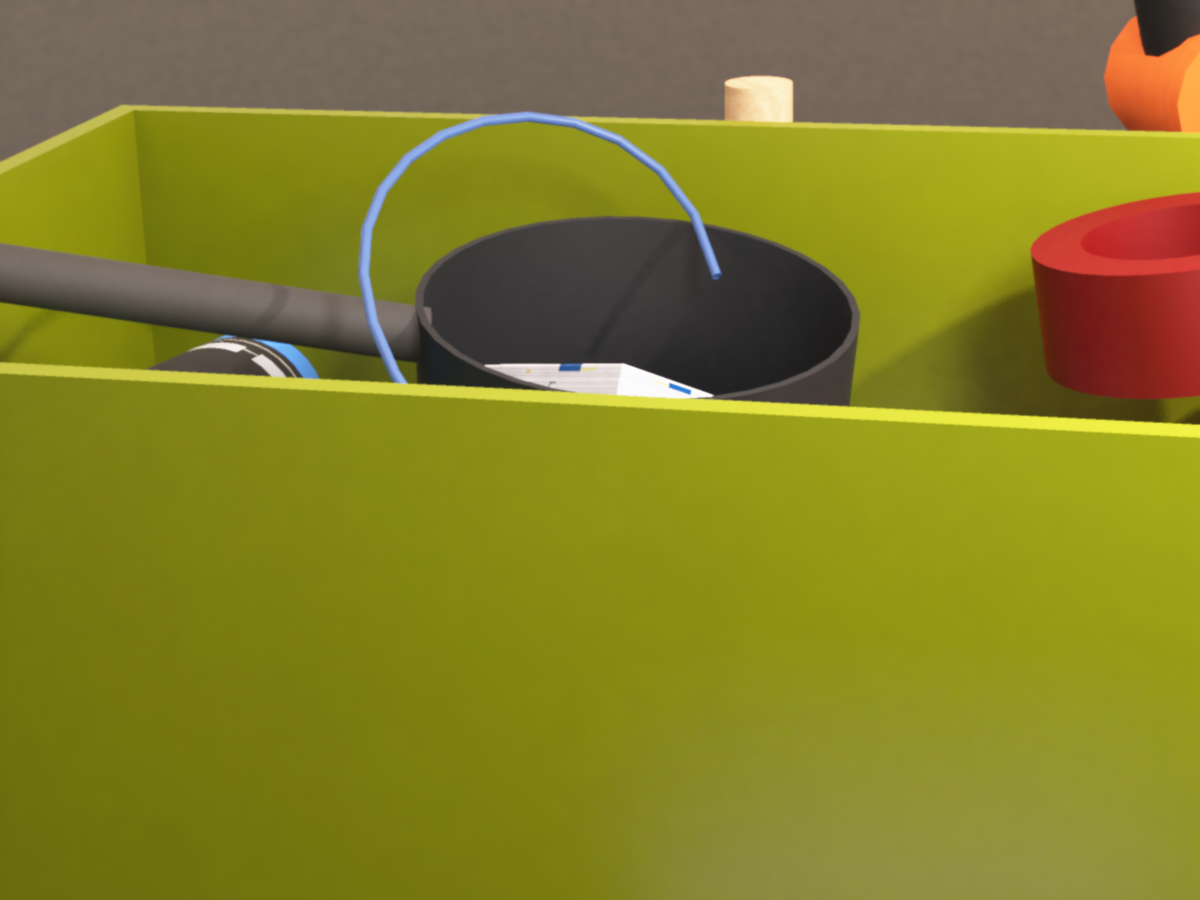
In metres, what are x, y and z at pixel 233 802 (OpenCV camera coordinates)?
(-0.116, 0.111, 0.799)

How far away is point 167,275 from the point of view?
93.1cm

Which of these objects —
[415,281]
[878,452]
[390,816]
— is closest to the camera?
[878,452]

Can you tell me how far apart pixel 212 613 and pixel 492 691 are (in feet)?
0.298

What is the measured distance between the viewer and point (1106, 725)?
0.718 metres

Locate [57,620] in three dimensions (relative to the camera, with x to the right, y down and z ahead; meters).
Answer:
(-0.170, 0.053, 0.793)

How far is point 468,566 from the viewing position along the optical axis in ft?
2.465

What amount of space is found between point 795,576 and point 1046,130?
1.316 feet

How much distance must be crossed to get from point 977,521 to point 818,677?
0.068 m

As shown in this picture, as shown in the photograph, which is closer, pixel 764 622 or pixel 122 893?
pixel 764 622

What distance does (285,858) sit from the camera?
0.801 metres

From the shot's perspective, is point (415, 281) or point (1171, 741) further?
point (415, 281)

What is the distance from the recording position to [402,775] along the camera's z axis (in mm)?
780

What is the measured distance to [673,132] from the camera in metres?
1.098

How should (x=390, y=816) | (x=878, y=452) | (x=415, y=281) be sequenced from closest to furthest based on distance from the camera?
(x=878, y=452) < (x=390, y=816) < (x=415, y=281)

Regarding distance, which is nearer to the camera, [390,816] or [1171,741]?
[1171,741]

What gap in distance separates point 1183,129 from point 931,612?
2.097 ft

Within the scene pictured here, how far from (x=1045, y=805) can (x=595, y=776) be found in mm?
134

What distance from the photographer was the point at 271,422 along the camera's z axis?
752mm

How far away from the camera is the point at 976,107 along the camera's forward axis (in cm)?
221.4

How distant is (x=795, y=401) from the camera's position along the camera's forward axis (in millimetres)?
916

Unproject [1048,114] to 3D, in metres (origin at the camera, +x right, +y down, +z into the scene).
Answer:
(0.386, -0.289, 2.178)

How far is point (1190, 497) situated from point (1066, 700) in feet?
0.232
